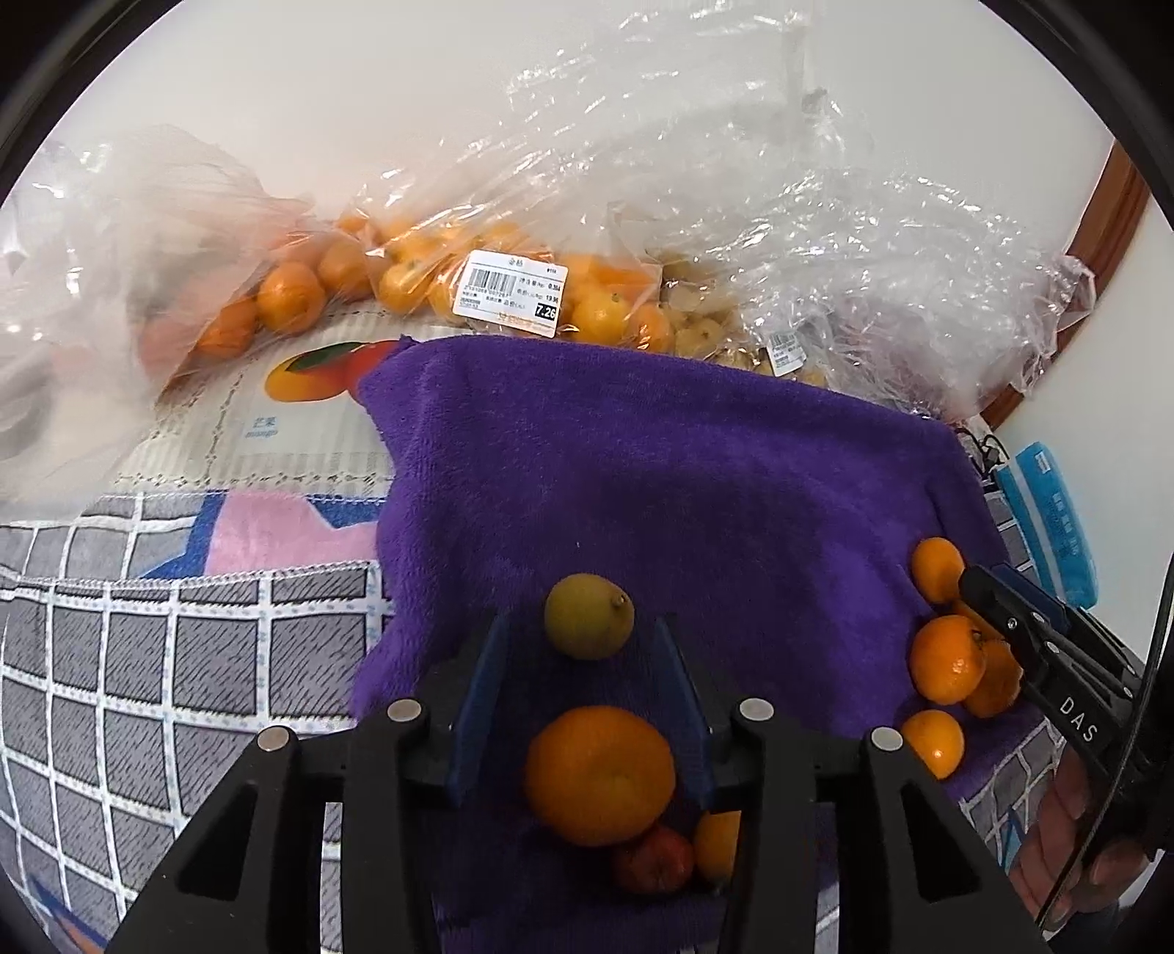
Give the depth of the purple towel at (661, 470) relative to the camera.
18.8 cm

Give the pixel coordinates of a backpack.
There isn't a backpack in this view.

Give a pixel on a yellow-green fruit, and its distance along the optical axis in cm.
(589, 615), 12.5 cm

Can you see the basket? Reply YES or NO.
NO

